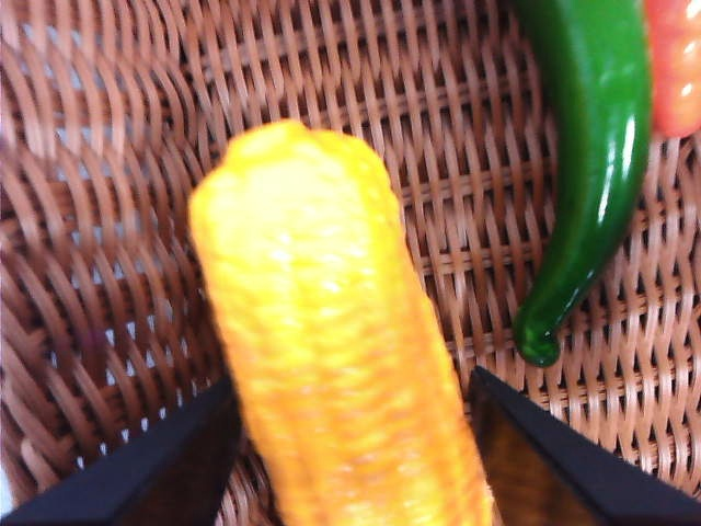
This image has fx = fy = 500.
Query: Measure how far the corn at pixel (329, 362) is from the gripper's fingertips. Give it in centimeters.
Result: 3.2
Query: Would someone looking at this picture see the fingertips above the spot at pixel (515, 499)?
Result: yes
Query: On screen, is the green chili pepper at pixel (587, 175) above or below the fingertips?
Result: above
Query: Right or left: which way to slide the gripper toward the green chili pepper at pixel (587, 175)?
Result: right
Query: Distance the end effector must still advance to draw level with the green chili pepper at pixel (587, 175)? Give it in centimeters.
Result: 1.5
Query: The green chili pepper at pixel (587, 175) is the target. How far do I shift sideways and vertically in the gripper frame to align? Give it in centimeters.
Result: right by 5.4, up by 4.9
